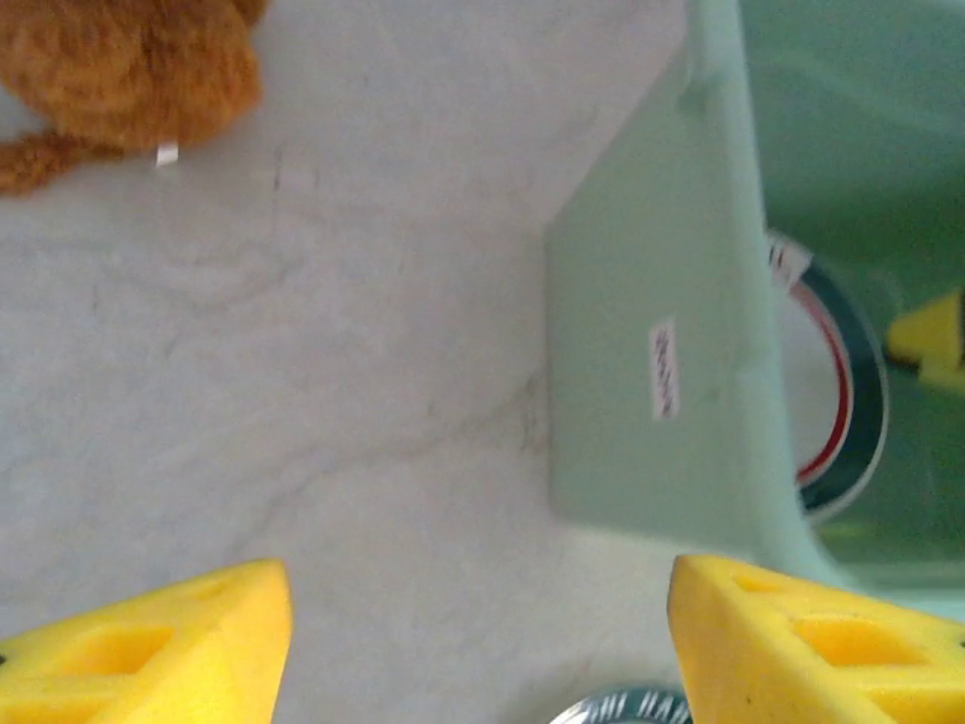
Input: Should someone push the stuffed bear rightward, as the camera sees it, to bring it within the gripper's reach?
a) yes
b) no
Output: a
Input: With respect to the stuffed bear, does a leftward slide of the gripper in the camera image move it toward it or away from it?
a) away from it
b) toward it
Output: b
